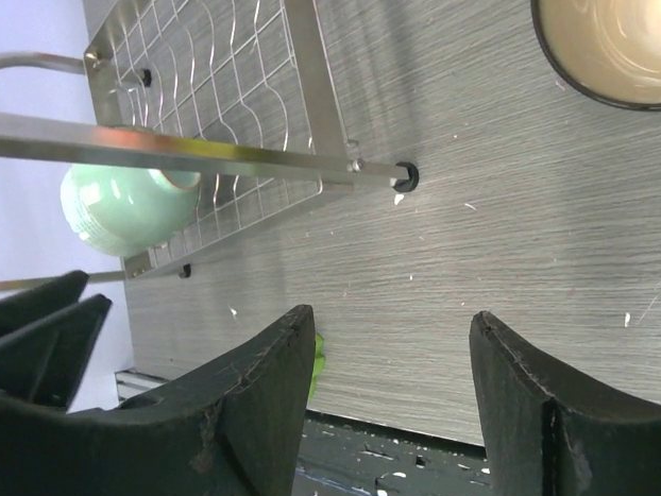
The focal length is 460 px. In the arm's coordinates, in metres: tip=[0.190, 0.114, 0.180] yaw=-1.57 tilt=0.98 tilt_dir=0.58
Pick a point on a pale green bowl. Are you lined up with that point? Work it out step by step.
Pale green bowl: at (129, 206)
Going straight down, the gripper lands at: (573, 266)
Gap right in the picture ≈ -0.348 m
Gap up in the picture ≈ 0.039 m
Picture right, in the arm's axes = (cos(yaw), sin(yaw)) = (cos(-1.57), sin(-1.57)) = (0.001, -1.000)
Picture up, in the arm's axes = (-sin(yaw), cos(yaw)) = (1.000, 0.001)
Move = gap right × picture right + gap up × picture up = -0.348 × (0.001, -1.000) + 0.039 × (1.000, 0.001) = (0.039, 0.348) m
Target = tip + move = (0.190, 0.114) + (0.039, 0.348) = (0.229, 0.462) m
Length of the move = √(0.039² + 0.348²) = 0.350 m
Lined up (within 0.02 m)? 0.350 ≥ 0.02, so no
